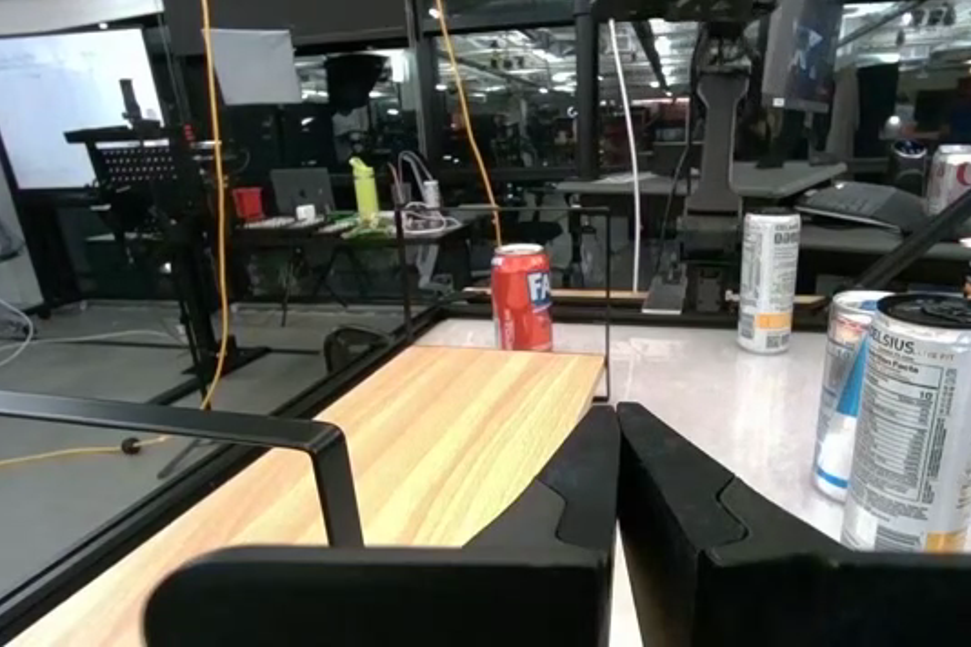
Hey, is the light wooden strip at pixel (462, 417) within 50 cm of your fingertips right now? Yes
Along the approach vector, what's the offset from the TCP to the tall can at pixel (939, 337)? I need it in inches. 5.6 in
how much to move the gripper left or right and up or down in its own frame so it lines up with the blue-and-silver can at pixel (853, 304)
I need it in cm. Right 17.9 cm, down 5.9 cm
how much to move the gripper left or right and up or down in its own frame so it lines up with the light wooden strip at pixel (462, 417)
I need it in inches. Left 3.1 in, down 6.1 in
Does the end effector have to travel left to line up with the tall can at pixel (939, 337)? No
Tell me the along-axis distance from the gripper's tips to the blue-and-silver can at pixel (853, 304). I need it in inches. 10.2 in
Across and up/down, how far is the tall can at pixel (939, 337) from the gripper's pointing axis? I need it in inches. Right 6.2 in, down 1.4 in
